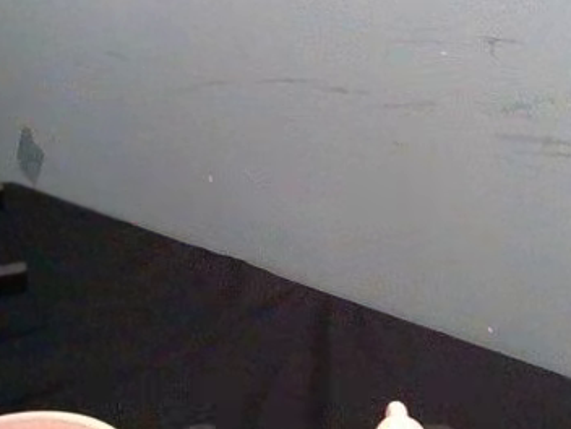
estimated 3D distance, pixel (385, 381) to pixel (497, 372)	78 mm
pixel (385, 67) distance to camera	462 mm
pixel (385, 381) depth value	435 mm
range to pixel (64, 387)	442 mm
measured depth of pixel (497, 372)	436 mm
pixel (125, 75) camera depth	651 mm
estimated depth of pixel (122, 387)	440 mm
